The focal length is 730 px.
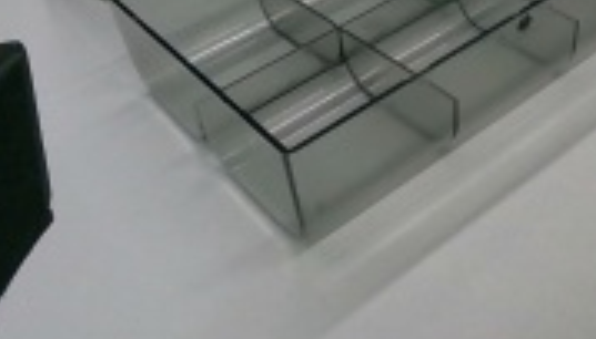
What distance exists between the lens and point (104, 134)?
286 millimetres

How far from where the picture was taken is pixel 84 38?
34.0cm

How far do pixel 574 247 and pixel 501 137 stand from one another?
0.170 feet

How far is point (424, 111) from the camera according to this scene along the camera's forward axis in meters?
0.220

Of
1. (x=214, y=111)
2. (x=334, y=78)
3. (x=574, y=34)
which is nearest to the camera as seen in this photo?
(x=214, y=111)

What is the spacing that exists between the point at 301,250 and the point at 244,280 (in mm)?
20

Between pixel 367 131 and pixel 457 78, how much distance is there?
0.037m

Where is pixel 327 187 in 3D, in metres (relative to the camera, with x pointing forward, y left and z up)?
(0.213, -0.009, -0.005)

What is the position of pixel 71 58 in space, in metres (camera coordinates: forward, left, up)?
(0.330, 0.102, 0.051)

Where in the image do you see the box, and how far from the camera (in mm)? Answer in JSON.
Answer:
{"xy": [401, 34], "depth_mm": 291}

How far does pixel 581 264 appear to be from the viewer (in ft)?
0.680

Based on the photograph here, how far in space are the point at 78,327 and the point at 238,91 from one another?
10.9 centimetres

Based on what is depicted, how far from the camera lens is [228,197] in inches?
9.87

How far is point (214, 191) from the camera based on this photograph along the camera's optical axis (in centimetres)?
25.4

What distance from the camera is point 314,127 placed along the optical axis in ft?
0.875

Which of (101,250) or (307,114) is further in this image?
(307,114)

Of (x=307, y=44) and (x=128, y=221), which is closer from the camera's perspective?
(x=128, y=221)

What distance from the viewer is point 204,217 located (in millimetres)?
246
